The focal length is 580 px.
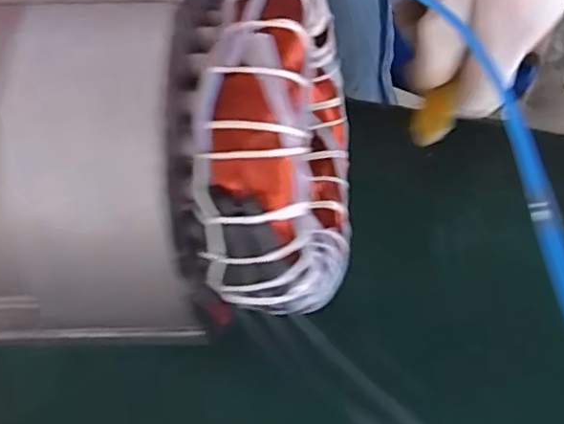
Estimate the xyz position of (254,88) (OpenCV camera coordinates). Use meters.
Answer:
(-0.008, -0.040, 0.186)

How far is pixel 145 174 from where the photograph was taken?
0.180 meters

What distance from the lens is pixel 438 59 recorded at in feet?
0.830

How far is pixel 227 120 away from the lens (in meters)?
0.188

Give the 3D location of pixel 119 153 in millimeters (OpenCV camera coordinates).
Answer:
(-45, -19, 181)

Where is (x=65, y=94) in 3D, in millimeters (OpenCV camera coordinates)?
(-62, -37, 183)

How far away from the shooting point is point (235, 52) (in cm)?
19.1

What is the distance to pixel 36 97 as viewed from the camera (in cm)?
18.4

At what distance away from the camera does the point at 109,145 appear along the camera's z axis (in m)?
0.181

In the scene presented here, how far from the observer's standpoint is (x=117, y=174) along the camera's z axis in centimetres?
18.2

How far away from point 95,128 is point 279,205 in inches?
2.30

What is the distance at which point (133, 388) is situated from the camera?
0.300 metres

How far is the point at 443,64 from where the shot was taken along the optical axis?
0.830ft

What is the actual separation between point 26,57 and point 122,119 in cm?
3.5

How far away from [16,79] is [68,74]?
0.048 ft

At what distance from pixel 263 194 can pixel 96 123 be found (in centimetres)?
5.3
